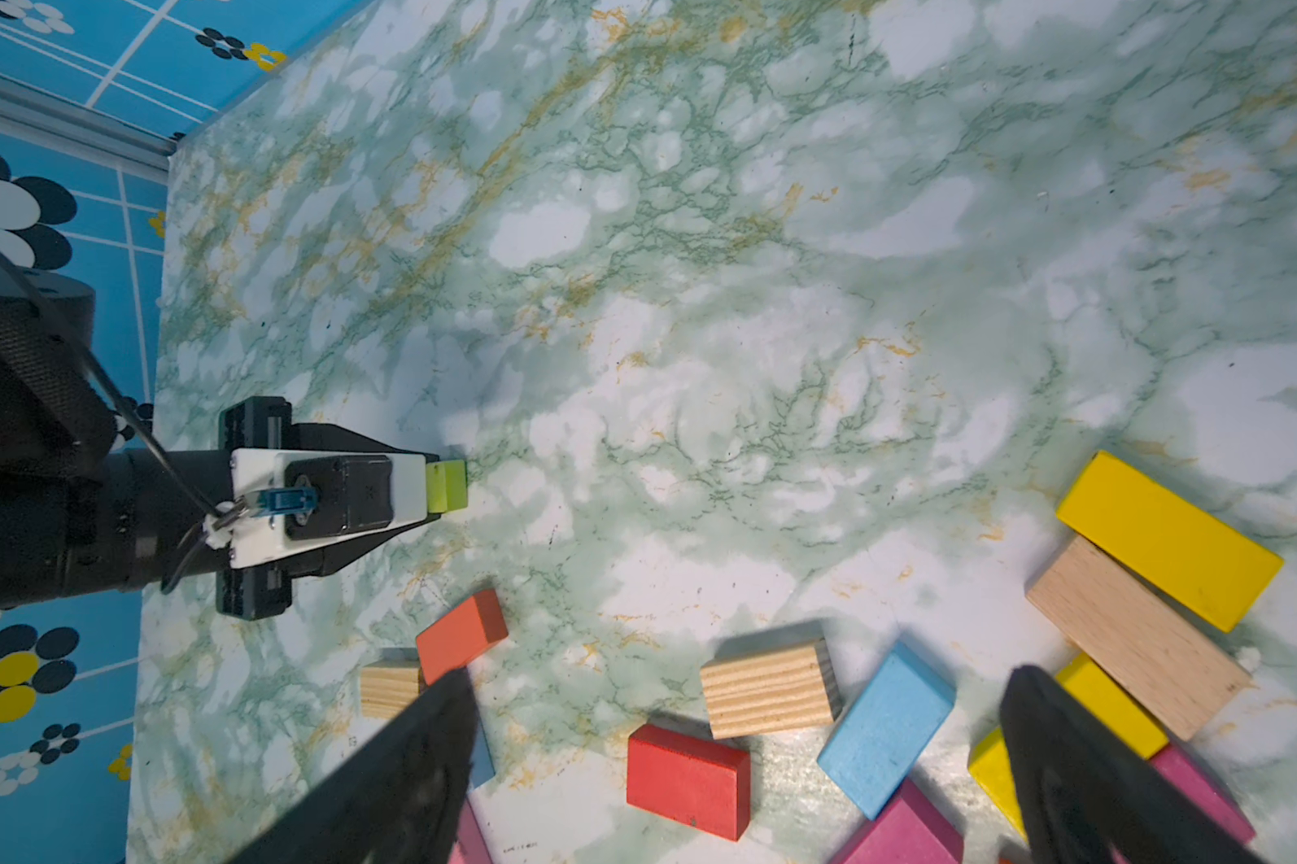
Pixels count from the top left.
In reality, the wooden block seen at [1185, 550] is 27 millimeters wide.
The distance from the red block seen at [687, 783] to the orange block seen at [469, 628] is 147 millimeters.
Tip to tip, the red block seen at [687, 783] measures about 59 millimeters.
